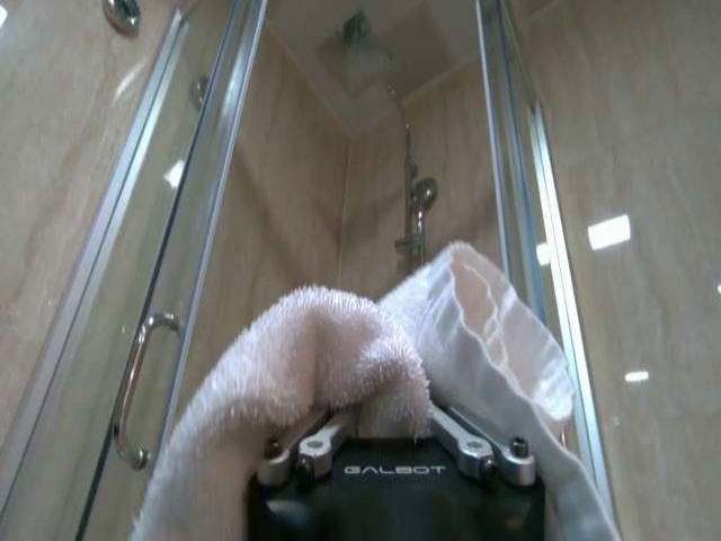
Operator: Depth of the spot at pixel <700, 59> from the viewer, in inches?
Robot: 37.7 in.
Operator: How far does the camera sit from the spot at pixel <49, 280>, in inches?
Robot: 29.9 in.
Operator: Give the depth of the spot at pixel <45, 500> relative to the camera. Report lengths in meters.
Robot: 0.640 m.
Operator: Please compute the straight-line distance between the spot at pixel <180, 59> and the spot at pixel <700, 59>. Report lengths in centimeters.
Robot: 142.6 cm.
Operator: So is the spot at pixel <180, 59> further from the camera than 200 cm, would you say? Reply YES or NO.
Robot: NO.
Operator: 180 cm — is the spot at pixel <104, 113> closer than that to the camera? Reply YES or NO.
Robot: YES.
